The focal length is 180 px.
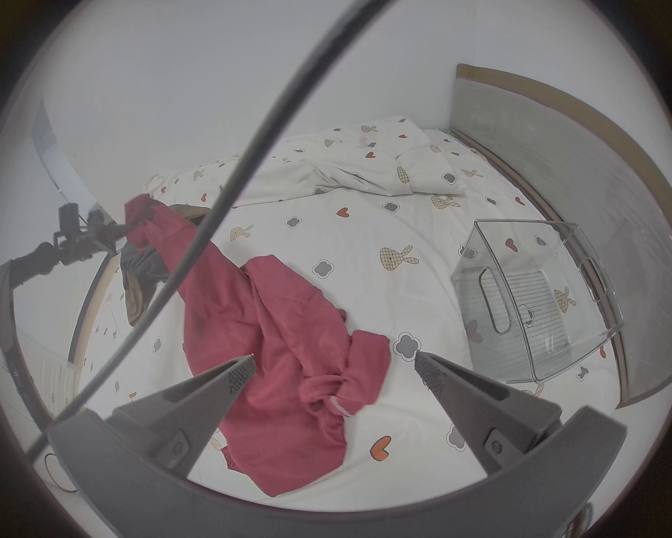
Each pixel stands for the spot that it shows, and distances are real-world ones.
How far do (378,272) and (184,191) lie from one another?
1029 millimetres

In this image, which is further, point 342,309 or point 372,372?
point 342,309

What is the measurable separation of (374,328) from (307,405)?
16.7 centimetres

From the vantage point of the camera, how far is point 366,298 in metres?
0.344

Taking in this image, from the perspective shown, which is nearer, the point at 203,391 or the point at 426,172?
the point at 203,391

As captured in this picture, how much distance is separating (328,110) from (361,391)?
1126 mm

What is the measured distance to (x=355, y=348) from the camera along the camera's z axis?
0.247m

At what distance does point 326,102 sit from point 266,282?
3.191 ft

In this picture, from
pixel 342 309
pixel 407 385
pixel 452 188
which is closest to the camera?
pixel 407 385

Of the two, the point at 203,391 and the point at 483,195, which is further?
the point at 483,195

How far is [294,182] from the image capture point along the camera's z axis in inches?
22.30

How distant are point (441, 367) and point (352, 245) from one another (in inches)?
14.37

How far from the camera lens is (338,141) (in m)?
0.678

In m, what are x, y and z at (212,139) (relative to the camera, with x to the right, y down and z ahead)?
(-0.729, -0.762, 0.800)

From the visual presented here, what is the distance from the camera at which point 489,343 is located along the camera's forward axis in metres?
0.197

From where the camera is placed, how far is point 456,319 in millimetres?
286

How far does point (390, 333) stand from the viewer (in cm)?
29.9

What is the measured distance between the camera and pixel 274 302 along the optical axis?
0.923ft

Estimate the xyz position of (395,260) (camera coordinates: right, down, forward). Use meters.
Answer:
(0.130, -0.019, 0.381)

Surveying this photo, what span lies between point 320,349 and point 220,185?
79.6 cm

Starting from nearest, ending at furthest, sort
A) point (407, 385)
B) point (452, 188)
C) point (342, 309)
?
1. point (407, 385)
2. point (342, 309)
3. point (452, 188)

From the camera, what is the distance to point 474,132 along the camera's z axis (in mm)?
628

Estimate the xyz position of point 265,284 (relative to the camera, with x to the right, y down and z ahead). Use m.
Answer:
(-0.121, 0.027, 0.300)
